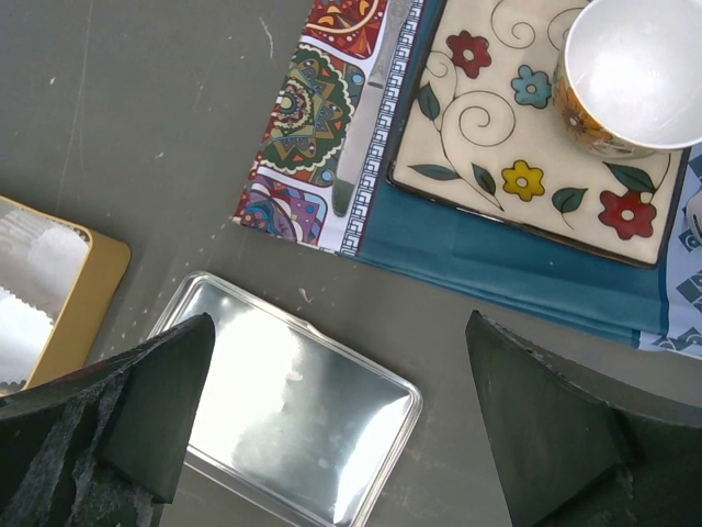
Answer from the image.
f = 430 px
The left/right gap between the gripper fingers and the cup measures 223 millimeters right.
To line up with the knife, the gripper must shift right.
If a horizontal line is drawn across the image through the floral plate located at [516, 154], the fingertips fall below it.
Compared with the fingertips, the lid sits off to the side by 38 millimeters left.
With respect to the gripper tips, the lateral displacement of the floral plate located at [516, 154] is 132 millimeters right.
